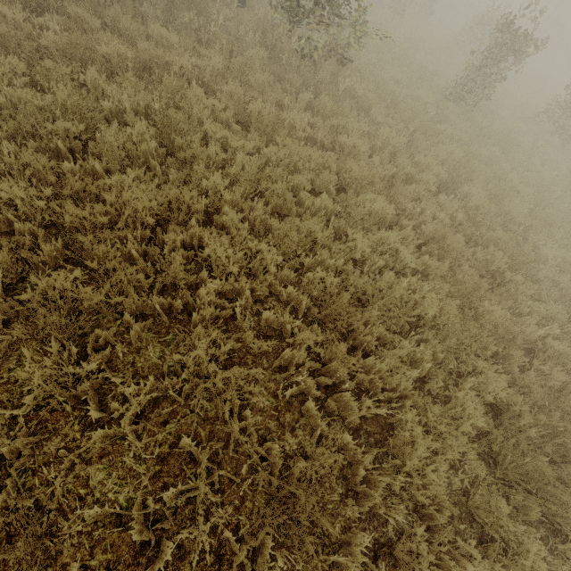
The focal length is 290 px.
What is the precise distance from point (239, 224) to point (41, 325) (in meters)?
2.53

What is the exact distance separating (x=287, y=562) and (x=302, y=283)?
287cm

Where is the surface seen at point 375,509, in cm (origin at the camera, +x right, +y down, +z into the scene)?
(90, 225, 286)

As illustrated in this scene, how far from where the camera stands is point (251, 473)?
9.09 feet

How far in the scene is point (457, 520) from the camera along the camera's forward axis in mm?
3121

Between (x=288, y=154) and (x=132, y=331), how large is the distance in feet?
14.1

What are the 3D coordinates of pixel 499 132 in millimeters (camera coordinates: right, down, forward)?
(8057, -5770, 10766)

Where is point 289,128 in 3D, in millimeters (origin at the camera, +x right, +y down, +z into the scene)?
(85, -3318, 6051)

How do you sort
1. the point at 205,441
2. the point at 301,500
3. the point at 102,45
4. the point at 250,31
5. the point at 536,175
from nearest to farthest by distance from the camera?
the point at 301,500, the point at 205,441, the point at 102,45, the point at 250,31, the point at 536,175

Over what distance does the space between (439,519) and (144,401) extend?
3.12 metres

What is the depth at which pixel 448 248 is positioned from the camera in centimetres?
527

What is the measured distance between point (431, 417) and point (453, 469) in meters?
0.82

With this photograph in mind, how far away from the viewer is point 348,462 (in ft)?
10.2

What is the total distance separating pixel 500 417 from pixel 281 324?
331cm

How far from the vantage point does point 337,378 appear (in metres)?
3.49

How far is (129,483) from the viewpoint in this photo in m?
2.46

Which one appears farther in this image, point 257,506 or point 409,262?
point 409,262

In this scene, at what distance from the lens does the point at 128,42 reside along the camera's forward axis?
20.5 feet

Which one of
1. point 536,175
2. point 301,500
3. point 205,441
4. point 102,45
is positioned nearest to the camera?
point 301,500

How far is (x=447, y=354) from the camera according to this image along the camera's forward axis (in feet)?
13.5

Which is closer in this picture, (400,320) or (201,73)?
(400,320)

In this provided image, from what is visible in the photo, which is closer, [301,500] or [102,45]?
[301,500]

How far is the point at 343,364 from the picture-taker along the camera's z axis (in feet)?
10.8
